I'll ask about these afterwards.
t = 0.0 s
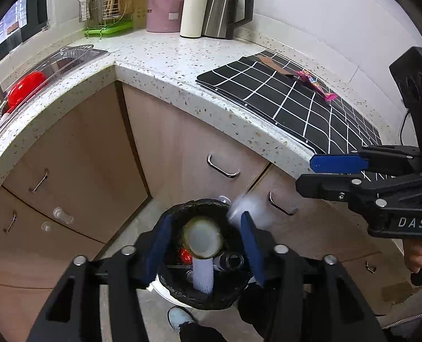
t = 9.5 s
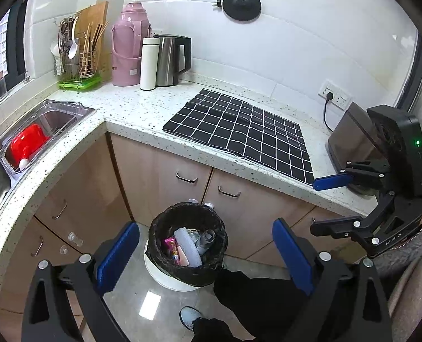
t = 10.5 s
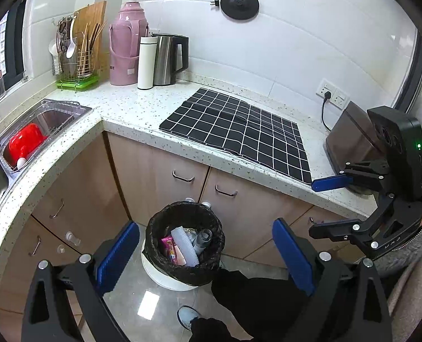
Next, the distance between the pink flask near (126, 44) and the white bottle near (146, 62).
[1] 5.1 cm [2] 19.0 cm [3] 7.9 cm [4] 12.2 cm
4
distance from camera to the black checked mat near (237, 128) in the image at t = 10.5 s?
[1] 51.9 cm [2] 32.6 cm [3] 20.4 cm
1
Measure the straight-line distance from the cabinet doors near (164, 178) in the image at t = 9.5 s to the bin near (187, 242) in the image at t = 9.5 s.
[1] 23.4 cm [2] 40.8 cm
1
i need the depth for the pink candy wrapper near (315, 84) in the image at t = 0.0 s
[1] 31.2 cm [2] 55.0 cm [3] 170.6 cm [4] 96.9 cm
1
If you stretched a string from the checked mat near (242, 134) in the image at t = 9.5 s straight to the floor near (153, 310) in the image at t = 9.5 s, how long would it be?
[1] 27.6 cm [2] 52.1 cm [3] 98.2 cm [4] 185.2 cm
3
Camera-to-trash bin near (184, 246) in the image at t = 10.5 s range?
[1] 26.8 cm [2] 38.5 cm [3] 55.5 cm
3
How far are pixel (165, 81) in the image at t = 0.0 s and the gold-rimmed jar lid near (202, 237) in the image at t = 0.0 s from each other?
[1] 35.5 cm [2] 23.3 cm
2
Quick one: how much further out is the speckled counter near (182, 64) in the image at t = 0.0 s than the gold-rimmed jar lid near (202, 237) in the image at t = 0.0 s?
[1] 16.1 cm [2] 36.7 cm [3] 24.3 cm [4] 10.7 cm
1
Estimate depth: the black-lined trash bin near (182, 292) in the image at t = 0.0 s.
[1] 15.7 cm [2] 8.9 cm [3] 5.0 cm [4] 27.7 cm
4
